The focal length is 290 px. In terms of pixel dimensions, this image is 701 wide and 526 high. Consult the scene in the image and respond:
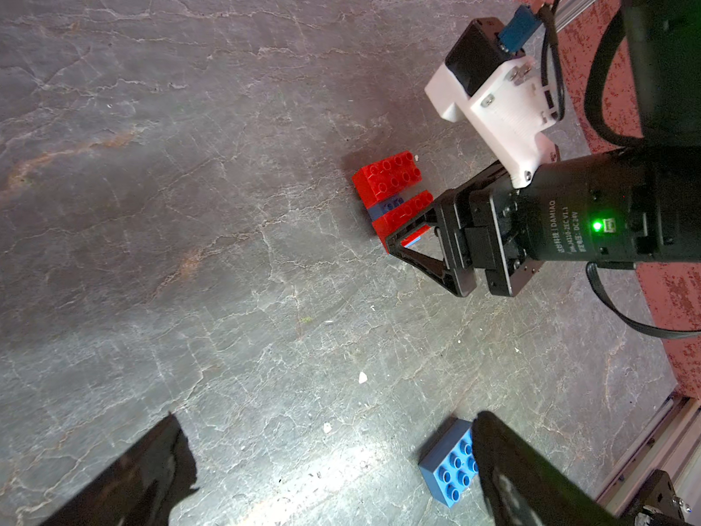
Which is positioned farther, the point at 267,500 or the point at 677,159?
the point at 267,500

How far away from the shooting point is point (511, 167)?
195 mm

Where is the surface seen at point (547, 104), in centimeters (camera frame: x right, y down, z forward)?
(12.6, -9.6, 20.1)

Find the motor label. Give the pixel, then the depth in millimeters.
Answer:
(562,224), 181 millimeters

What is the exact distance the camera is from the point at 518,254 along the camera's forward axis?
0.195 meters

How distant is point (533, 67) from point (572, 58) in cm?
62.1

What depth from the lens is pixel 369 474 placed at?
0.249 m

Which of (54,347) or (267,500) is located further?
(267,500)

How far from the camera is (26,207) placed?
0.170 m

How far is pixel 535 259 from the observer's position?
0.202 metres

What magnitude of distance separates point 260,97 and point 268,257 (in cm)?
14.4

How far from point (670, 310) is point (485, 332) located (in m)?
0.489

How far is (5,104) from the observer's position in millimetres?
175

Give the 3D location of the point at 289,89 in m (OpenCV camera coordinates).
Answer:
(-0.061, -0.160, 0.287)

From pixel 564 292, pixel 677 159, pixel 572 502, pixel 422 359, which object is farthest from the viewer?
pixel 564 292

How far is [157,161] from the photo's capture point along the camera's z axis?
0.703 feet

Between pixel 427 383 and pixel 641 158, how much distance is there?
0.730ft

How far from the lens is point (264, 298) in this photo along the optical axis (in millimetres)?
234
